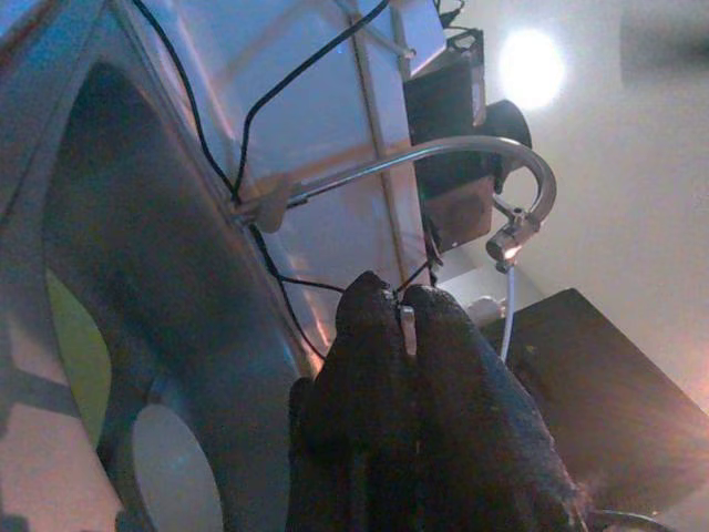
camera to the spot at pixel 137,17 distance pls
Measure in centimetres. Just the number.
39.2
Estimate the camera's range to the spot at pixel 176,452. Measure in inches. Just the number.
18.9
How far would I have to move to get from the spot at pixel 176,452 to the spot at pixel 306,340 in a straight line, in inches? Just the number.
11.9
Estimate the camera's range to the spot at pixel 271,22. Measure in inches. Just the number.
17.5
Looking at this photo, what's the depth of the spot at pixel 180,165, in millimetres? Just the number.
425
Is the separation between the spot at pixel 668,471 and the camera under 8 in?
No.
